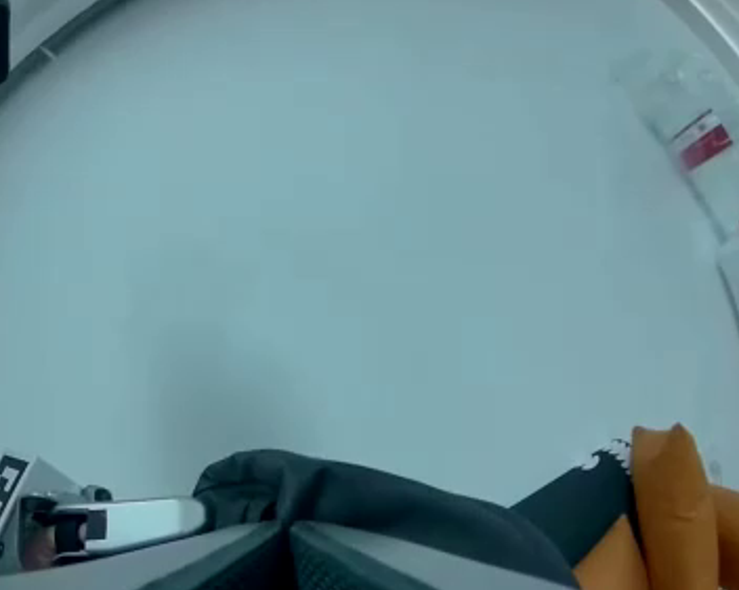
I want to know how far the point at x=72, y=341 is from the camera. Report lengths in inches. 22.1
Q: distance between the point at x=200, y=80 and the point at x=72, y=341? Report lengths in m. 0.800
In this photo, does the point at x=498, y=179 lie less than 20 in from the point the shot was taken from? no
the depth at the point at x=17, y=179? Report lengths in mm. 669
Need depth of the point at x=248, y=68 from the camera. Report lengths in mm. 773
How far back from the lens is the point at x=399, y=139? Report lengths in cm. 72.1
